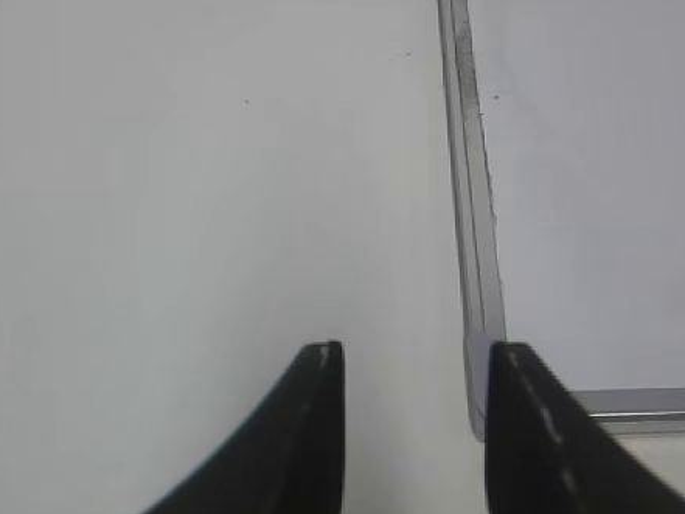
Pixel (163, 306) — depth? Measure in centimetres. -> I'd say 40.0 centimetres.
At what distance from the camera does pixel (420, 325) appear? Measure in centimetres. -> I'd estimate 37.8 centimetres.
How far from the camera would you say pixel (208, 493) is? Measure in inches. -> 3.2 inches.
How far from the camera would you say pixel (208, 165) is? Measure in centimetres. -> I'd say 45.1 centimetres.
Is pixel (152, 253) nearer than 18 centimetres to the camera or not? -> no
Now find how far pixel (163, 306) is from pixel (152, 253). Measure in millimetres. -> Looks like 35 millimetres.
